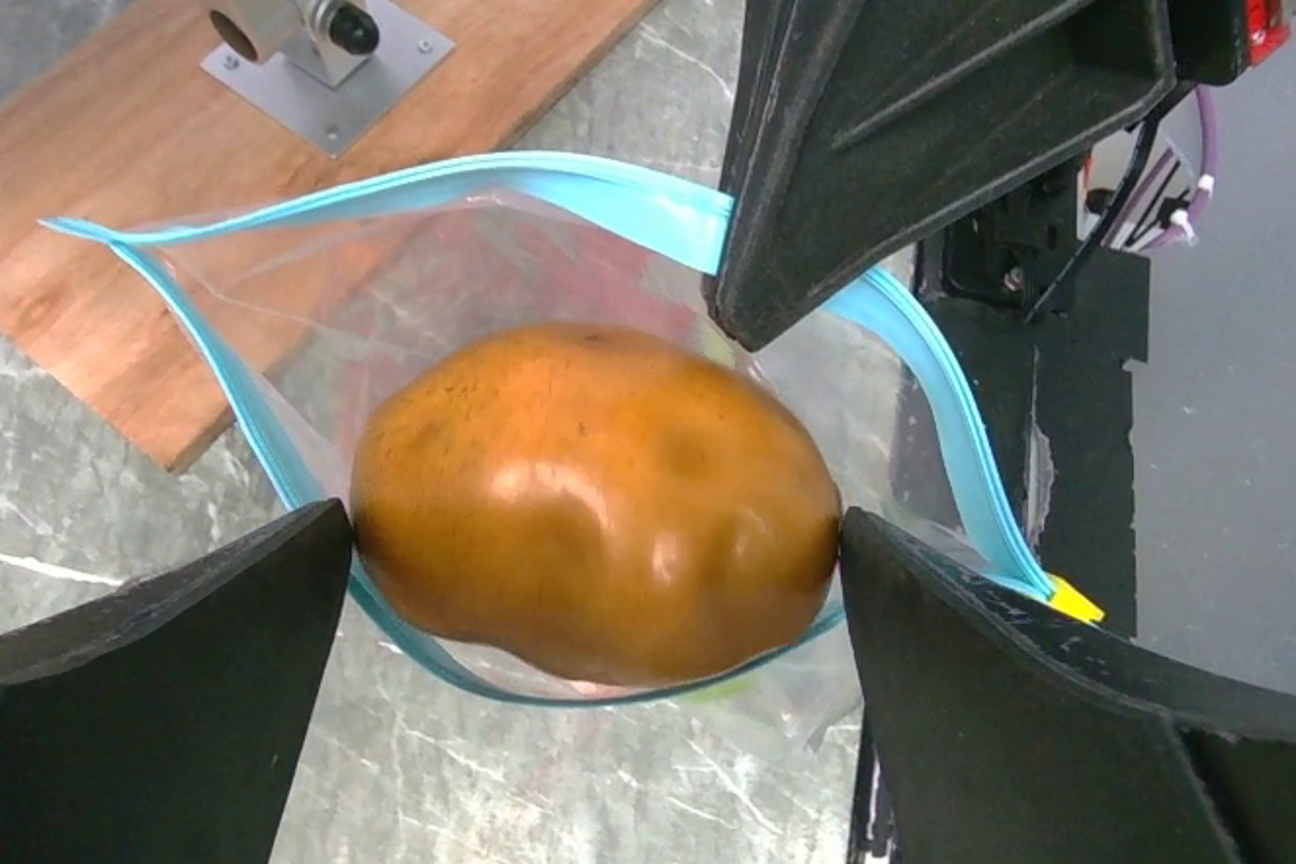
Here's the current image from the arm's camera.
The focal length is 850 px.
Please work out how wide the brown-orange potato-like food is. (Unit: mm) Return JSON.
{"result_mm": 60}

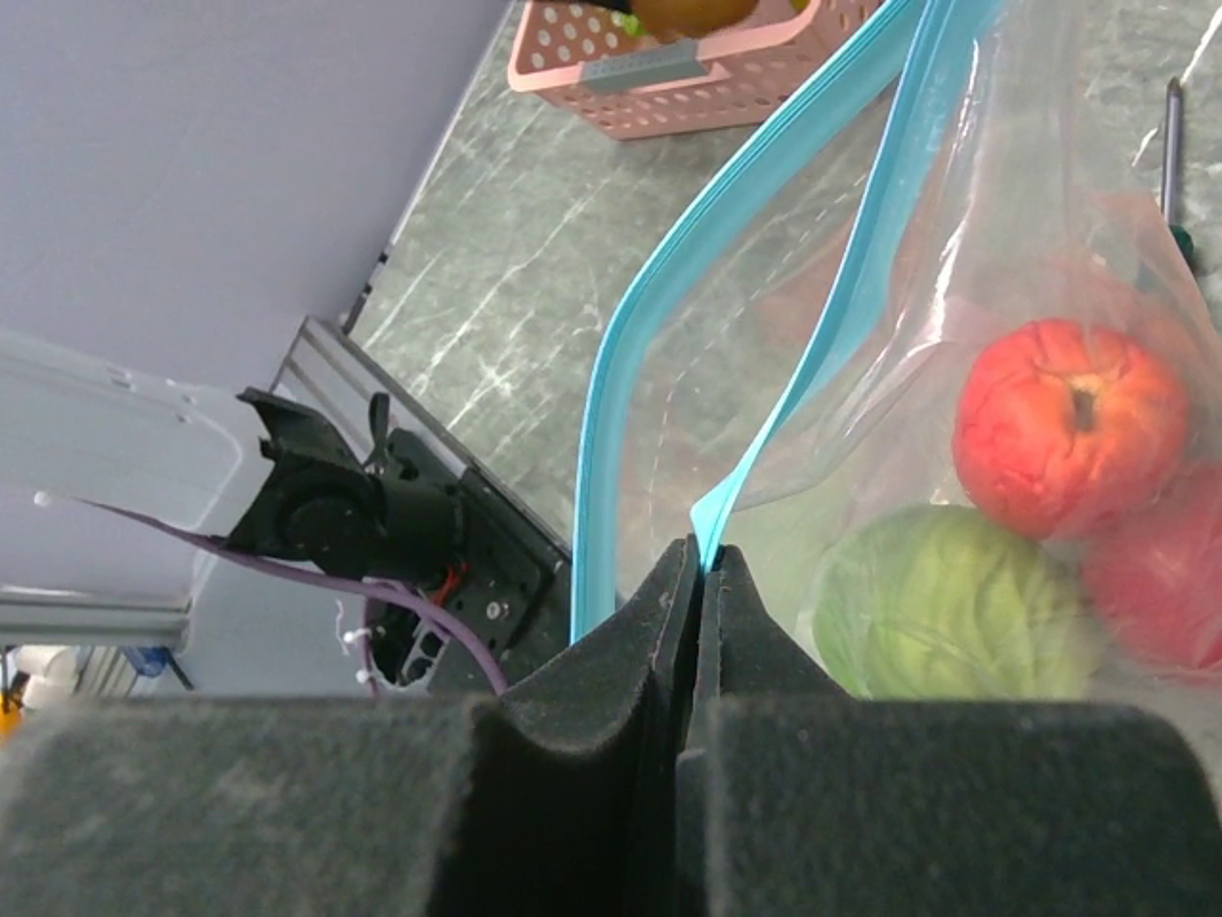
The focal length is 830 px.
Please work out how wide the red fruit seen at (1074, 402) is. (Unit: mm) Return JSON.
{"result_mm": 64}

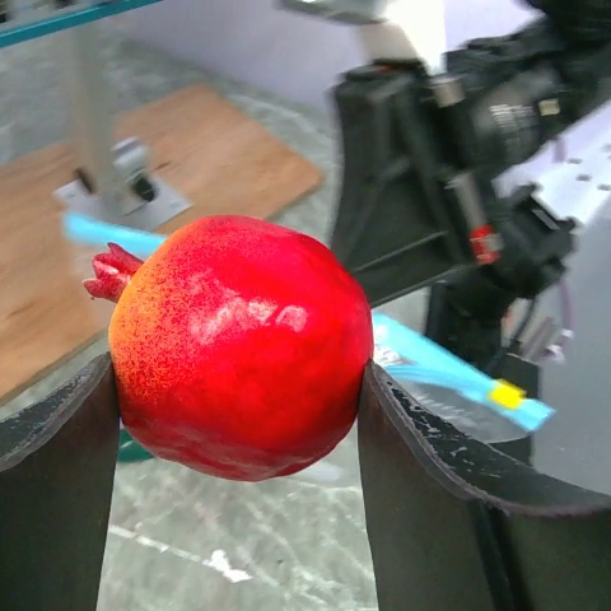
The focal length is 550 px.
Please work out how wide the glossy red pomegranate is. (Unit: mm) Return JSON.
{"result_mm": 64}

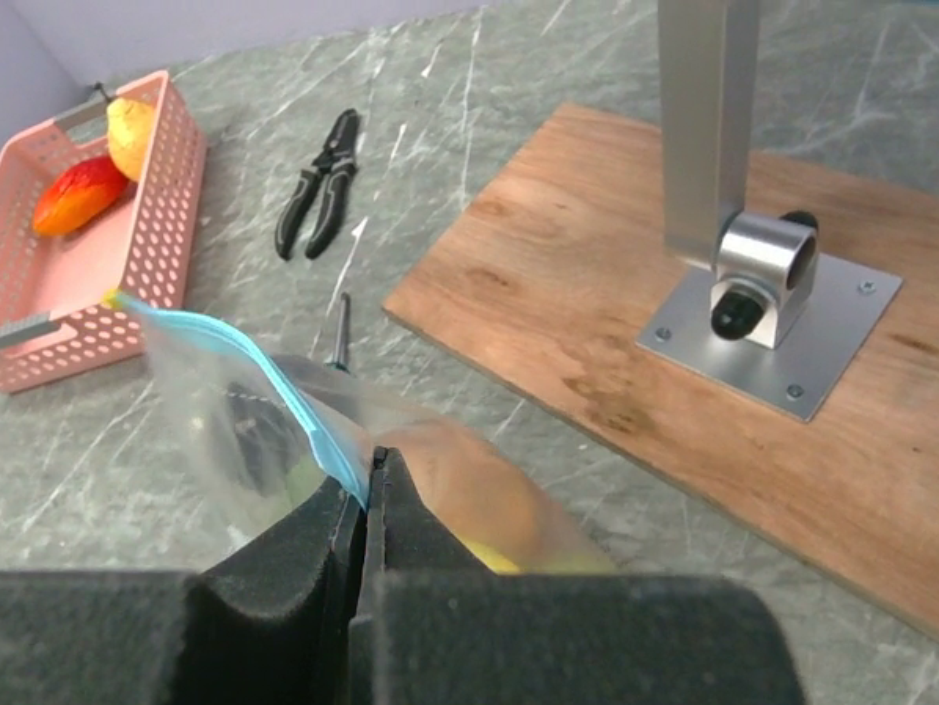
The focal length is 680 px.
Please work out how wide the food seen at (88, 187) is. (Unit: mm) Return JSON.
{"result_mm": 50}

